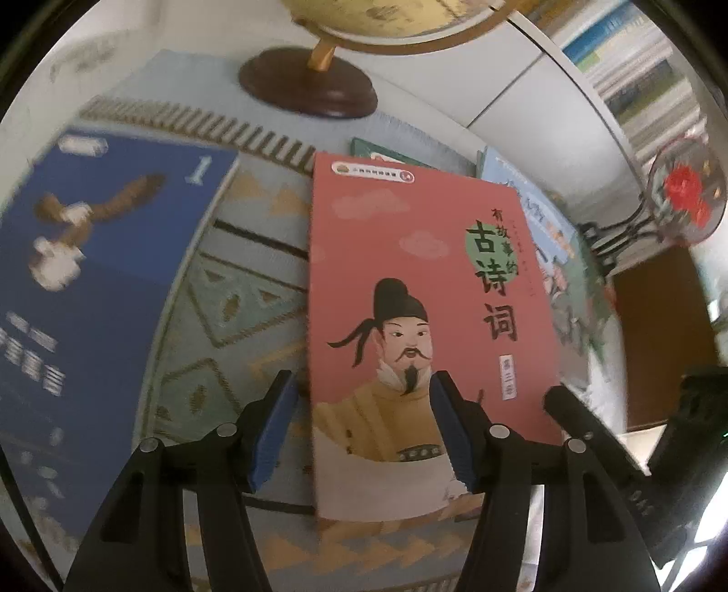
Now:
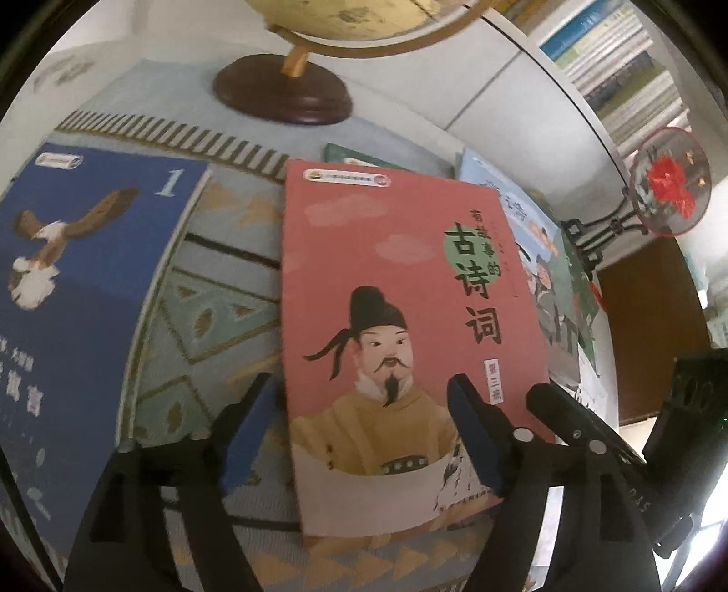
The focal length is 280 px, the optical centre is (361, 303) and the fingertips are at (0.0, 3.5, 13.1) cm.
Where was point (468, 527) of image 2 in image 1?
[473, 520]
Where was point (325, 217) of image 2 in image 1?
[351, 210]
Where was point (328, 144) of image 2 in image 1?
[353, 138]
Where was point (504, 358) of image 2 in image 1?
[518, 355]
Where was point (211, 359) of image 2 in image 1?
[237, 343]
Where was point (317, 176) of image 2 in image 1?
[344, 169]
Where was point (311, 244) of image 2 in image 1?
[338, 236]
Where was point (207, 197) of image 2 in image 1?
[236, 186]
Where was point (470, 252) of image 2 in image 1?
[489, 251]
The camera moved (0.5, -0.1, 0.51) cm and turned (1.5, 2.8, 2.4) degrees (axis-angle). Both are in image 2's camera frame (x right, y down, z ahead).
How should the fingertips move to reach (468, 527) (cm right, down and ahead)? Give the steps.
Same point in image 1: (473, 520)
Lens distortion: too large to triangulate
Depth ≈ 13.1 cm
Right of the camera ≈ 7.1 cm
Down from the camera ≈ 14.9 cm
Offset = (right, down, depth) - fingertips = (7.1, 14.9, 13.1) - (0.0, 3.5, 13.1) = (7.1, 11.4, 0.0) cm
Would closing now pinch that exact spot? no
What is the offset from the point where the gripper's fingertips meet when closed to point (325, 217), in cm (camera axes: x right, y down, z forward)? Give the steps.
Same point in image 1: (351, 210)
Lens distortion: small
Corrected for the turn = (351, 210) rotated by (-1.5, -2.8, -2.4) degrees = (334, 219)
Disparity in x = 334 - 325 = 9 px, too small to triangulate
Depth ≈ 15.3 cm
Right of the camera ≈ -2.1 cm
Down from the camera ≈ -4.9 cm
Offset = (right, down, depth) - fingertips = (-2.1, -4.9, 15.3) - (0.0, 3.5, 13.1) = (-2.1, -8.4, 2.2) cm
Would closing now pinch that exact spot? no
